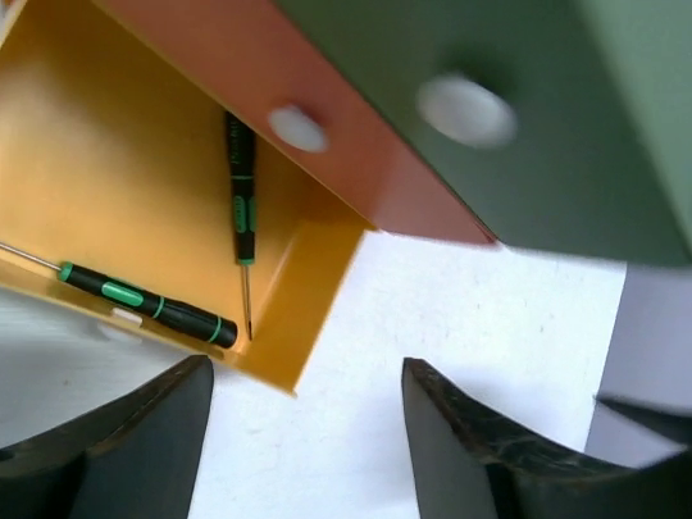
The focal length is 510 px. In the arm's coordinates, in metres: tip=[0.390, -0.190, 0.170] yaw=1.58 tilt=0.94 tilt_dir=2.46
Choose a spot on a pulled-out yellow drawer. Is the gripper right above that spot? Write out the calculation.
Pulled-out yellow drawer: at (81, 154)
Where the gripper would land: (134, 301)
Error right in the picture ≈ -0.015 m
Error up in the picture ≈ 0.071 m
Picture right, in the arm's axes = (cos(yaw), sin(yaw)) = (cos(1.58), sin(1.58)) = (-0.009, 1.000)
Picture up, in the arm's axes = (-sin(yaw), cos(yaw)) = (-1.000, -0.009)
Move = error right × picture right + error up × picture up = -0.015 × (-0.009, 1.000) + 0.071 × (-1.000, -0.009) = (-0.071, -0.016) m
New position = tip + move = (0.390, -0.190) + (-0.071, -0.016) = (0.319, -0.206) m
Length of the move = √((-0.071)² + (-0.016)²) = 0.073 m
Lined up (within 0.02 m)? 0.073 ≥ 0.02, so no
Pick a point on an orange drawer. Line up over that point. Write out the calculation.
Orange drawer: at (237, 50)
Where the gripper would land: (134, 301)
Error right in the picture ≈ 0.002 m
Error up in the picture ≈ 0.095 m
Picture right, in the arm's axes = (cos(yaw), sin(yaw)) = (cos(1.58), sin(1.58)) = (-0.009, 1.000)
Picture up, in the arm's axes = (-sin(yaw), cos(yaw)) = (-1.000, -0.009)
Move = error right × picture right + error up × picture up = 0.002 × (-0.009, 1.000) + 0.095 × (-1.000, -0.009) = (-0.095, 0.001) m
New position = tip + move = (0.390, -0.190) + (-0.095, 0.001) = (0.295, -0.189) m
Length of the move = √((-0.095)² + 0.001²) = 0.095 m
Lined up to begin with (within 0.02 m)? 0.095 ≥ 0.02, so no
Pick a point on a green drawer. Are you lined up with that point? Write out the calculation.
Green drawer: at (622, 90)
Where the gripper would land: (134, 301)
Error right in the picture ≈ 0.033 m
Error up in the picture ≈ 0.071 m
Picture right, in the arm's axes = (cos(yaw), sin(yaw)) = (cos(1.58), sin(1.58)) = (-0.009, 1.000)
Picture up, in the arm's axes = (-sin(yaw), cos(yaw)) = (-1.000, -0.009)
Move = error right × picture right + error up × picture up = 0.033 × (-0.009, 1.000) + 0.071 × (-1.000, -0.009) = (-0.071, 0.032) m
New position = tip + move = (0.390, -0.190) + (-0.071, 0.032) = (0.319, -0.158) m
Length of the move = √((-0.071)² + 0.032²) = 0.078 m
Lined up (within 0.02 m)? 0.078 ≥ 0.02, so no
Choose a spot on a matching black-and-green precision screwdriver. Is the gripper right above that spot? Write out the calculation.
Matching black-and-green precision screwdriver: at (181, 317)
Where the gripper would land: (134, 301)
Error right in the picture ≈ 0.024 m
Error up in the picture ≈ -0.011 m
Picture right, in the arm's axes = (cos(yaw), sin(yaw)) = (cos(1.58), sin(1.58)) = (-0.009, 1.000)
Picture up, in the arm's axes = (-sin(yaw), cos(yaw)) = (-1.000, -0.009)
Move = error right × picture right + error up × picture up = 0.024 × (-0.009, 1.000) + (-0.011) × (-1.000, -0.009) = (0.011, 0.024) m
New position = tip + move = (0.390, -0.190) + (0.011, 0.024) = (0.401, -0.166) m
Length of the move = √(0.011² + 0.024²) = 0.026 m
Lined up (within 0.02 m)? 0.026 ≥ 0.02, so no
